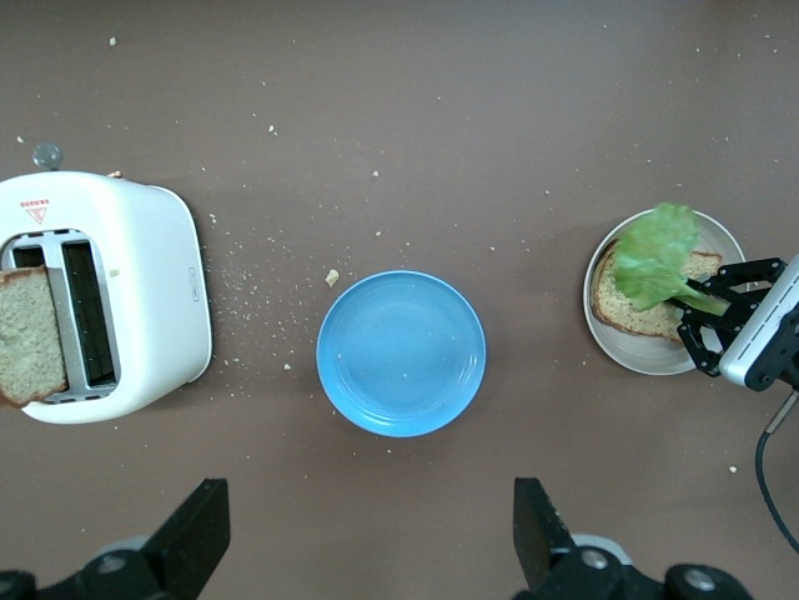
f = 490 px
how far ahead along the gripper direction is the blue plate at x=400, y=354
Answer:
420 mm.
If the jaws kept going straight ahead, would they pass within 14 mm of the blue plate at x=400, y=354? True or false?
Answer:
False.
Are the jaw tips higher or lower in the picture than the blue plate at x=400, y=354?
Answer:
Lower.
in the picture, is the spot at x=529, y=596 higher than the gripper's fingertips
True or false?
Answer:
False.
